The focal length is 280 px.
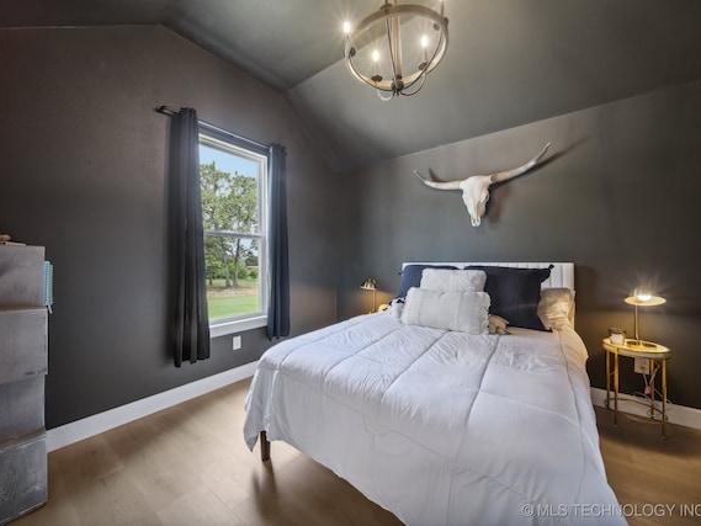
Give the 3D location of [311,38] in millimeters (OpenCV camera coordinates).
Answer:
(-325, -1848, 2286)

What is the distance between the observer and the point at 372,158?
3.45 metres

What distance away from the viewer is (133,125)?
6.70ft

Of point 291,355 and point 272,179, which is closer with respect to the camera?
point 291,355

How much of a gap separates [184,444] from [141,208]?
5.50ft

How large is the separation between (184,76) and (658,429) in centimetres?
445

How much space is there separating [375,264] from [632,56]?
2.71 m

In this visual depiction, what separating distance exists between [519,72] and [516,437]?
8.53ft

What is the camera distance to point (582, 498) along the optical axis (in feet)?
2.32

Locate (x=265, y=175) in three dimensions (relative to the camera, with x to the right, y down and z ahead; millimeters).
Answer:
(-918, -944, 2994)

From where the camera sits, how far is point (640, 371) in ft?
6.50

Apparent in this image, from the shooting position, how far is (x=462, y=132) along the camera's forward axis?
2.78 metres

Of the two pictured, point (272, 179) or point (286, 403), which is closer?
point (286, 403)

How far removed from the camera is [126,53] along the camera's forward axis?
6.56 ft

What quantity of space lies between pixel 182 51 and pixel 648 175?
378 cm

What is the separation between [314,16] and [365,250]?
7.64 feet

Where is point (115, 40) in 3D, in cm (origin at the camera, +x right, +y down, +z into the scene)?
(-166, -157, 195)

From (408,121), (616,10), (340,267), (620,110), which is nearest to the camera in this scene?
(616,10)

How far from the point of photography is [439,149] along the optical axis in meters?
3.02

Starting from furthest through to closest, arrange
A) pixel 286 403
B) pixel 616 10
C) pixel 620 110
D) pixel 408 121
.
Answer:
pixel 408 121 → pixel 620 110 → pixel 616 10 → pixel 286 403

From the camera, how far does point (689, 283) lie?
1.94 m

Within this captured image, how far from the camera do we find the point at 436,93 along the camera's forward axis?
2.54m
